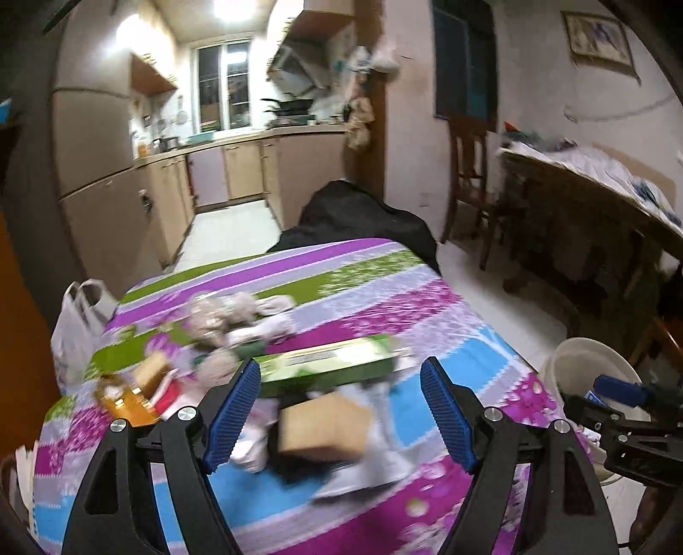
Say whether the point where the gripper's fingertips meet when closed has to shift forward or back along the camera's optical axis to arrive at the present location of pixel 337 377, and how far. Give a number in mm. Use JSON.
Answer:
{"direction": "forward", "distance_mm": 78}

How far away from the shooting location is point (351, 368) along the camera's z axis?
0.673 ft

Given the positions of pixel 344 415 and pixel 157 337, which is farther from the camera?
pixel 157 337

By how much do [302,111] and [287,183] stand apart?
0.82 m

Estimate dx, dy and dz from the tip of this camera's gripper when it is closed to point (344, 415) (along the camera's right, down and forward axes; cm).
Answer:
(0.3, 3.6, 0.8)

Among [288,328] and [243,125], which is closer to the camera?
[288,328]

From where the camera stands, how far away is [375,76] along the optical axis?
1058 millimetres

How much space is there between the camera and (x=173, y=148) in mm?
2081

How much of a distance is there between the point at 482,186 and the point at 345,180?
3.115ft

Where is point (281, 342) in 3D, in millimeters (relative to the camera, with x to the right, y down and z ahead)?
(-68, 59, 292)

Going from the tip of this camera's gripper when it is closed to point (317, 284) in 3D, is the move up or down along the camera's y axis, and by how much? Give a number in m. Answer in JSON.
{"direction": "up", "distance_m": 0.044}

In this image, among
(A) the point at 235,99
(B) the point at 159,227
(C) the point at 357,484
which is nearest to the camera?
(C) the point at 357,484

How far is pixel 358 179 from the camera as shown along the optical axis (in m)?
1.55

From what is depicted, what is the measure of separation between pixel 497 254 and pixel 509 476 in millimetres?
1863

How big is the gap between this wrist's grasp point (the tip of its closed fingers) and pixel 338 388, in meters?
0.09

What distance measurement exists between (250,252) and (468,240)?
156.2 cm

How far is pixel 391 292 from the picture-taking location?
0.37m

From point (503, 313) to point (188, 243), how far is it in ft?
7.39

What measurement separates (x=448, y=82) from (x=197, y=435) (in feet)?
6.32

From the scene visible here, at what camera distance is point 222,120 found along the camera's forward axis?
2.51 meters

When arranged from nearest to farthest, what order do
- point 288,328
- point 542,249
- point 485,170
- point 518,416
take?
point 518,416, point 288,328, point 542,249, point 485,170

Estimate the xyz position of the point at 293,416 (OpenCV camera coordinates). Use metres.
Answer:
(-0.029, 0.077, 0.147)

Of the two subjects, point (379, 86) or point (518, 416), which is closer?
point (518, 416)

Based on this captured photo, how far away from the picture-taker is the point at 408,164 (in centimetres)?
137.2

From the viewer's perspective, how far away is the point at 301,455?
0.445 feet

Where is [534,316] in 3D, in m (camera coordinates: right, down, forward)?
(0.957, 0.124, 1.030)

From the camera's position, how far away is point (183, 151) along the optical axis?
6.168 feet
